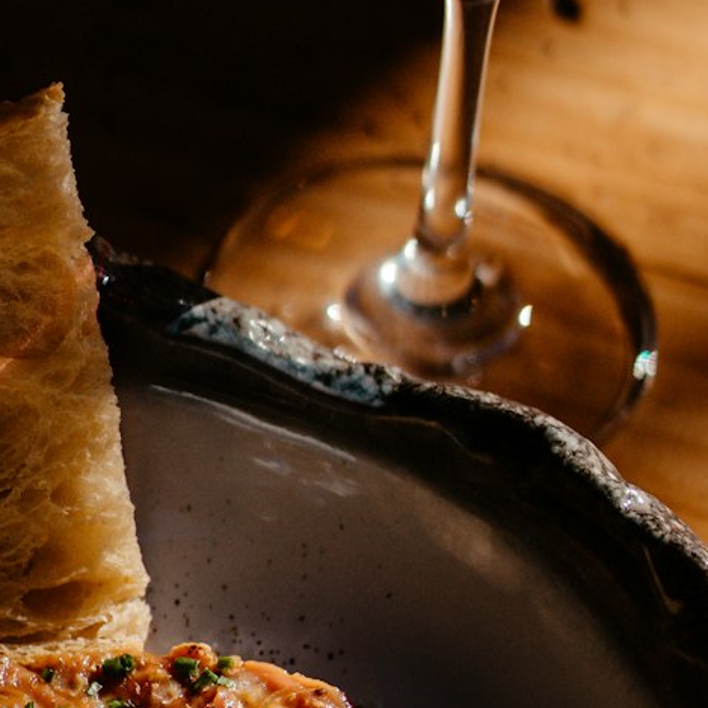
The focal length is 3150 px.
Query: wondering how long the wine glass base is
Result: 83 mm
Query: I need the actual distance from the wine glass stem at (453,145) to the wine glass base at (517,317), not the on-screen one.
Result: 47 mm
